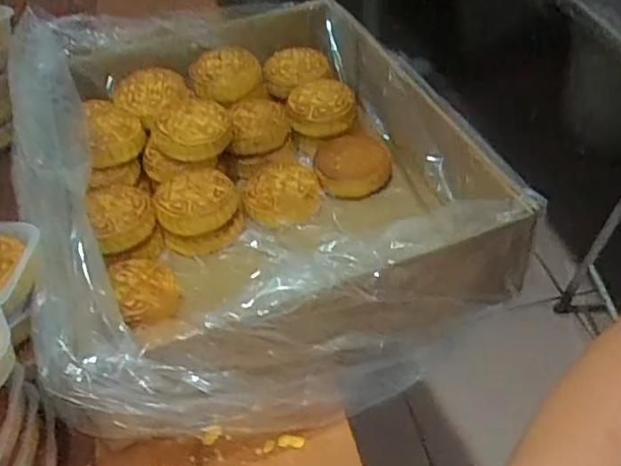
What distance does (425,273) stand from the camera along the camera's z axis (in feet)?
1.381

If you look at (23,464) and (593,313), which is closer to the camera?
(23,464)

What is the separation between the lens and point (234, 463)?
1.410 feet

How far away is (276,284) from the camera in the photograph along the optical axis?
395mm

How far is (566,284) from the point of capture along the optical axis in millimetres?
1218

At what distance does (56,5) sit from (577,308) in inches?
41.31

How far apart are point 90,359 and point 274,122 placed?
311 mm

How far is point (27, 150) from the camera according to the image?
494mm

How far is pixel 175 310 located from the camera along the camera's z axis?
50.2cm

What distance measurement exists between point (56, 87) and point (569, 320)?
103.2cm

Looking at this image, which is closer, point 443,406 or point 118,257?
point 118,257

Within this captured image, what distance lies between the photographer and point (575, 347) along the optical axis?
1.238m

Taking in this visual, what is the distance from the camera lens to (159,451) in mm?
438

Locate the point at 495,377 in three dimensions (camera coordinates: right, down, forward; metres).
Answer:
(0.364, 0.285, 1.242)

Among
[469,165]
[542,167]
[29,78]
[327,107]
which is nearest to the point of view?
[469,165]

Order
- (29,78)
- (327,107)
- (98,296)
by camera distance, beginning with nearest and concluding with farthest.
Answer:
1. (98,296)
2. (29,78)
3. (327,107)

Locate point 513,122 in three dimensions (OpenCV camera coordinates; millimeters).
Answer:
(287, -156, 902)

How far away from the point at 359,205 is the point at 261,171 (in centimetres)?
10.0

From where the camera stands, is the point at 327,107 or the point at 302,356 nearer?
the point at 302,356

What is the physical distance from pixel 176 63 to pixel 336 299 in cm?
35.9

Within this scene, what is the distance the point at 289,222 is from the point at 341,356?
173 millimetres

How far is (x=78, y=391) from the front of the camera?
37.4cm

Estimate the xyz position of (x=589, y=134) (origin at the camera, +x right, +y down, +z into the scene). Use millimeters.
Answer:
(387, -137, 880)
